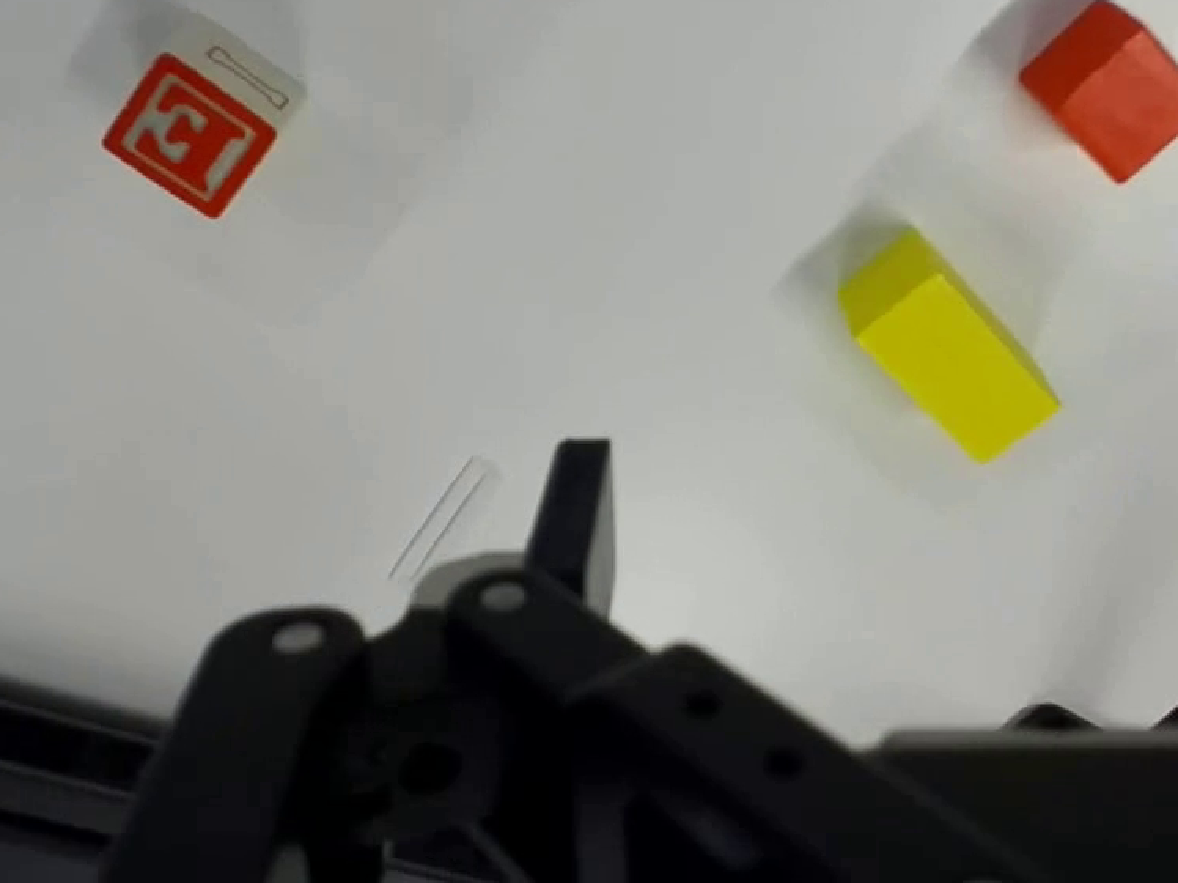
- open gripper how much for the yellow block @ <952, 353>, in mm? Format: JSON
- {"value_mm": 30}
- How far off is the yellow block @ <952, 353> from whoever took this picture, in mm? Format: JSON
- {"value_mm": 312}
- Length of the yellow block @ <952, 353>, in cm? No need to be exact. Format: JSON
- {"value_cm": 7}
